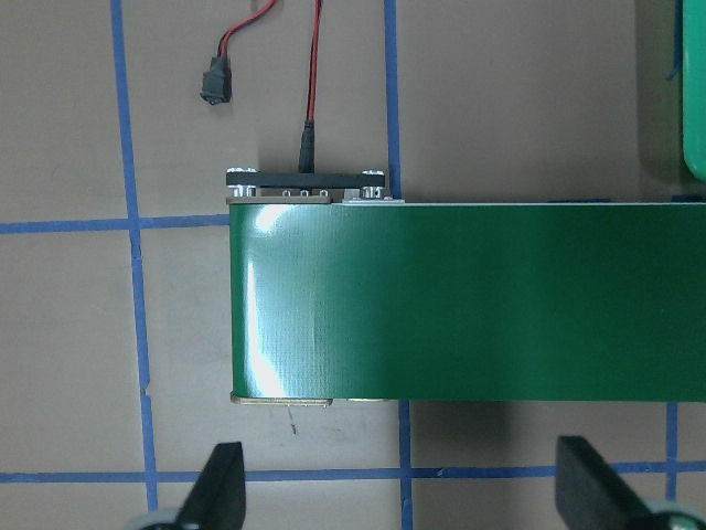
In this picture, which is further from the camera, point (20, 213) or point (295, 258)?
point (20, 213)

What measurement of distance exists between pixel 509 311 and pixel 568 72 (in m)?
0.219

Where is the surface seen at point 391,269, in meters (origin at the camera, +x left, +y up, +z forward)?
(-0.025, -0.005, 0.388)

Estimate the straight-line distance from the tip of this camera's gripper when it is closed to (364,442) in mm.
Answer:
330

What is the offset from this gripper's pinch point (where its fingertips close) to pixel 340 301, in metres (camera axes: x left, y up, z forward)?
(0.025, 0.029, 0.231)

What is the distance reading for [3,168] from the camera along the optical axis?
0.468m

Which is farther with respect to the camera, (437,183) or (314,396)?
(437,183)

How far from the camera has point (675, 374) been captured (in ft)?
1.258

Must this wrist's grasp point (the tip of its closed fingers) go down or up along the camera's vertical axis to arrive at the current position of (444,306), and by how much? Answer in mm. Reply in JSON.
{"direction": "up", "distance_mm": 26}

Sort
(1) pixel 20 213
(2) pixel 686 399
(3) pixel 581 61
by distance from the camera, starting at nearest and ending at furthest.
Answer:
1. (2) pixel 686 399
2. (3) pixel 581 61
3. (1) pixel 20 213

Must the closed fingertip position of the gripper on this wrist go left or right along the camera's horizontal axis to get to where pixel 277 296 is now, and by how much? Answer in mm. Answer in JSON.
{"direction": "left", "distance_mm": 74}

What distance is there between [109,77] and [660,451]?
0.600 m

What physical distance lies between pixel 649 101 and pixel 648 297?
0.583 ft

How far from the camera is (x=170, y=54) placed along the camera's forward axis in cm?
45.3

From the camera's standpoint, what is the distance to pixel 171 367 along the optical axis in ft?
1.559

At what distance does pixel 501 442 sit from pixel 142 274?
363 mm

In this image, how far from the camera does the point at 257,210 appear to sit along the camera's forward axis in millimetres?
388

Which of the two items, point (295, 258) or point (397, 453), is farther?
point (397, 453)

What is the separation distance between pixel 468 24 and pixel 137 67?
294mm

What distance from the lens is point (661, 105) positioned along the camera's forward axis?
1.435 ft

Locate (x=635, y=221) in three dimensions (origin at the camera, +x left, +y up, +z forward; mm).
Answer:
(-206, 32, 378)

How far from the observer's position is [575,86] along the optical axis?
0.440m

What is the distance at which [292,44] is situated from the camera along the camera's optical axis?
44.7cm

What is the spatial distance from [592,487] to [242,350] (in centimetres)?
31.1

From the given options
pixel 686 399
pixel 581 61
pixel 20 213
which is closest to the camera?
pixel 686 399

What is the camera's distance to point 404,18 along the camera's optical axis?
17.39 inches

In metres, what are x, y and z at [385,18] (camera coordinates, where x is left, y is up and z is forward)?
(-0.024, 0.213, 0.443)
